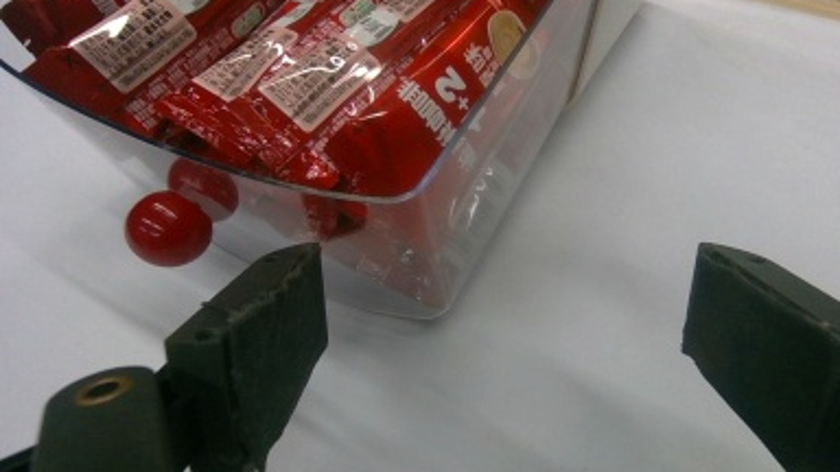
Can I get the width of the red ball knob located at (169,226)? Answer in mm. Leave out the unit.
17

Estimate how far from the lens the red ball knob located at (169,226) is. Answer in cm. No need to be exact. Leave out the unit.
10

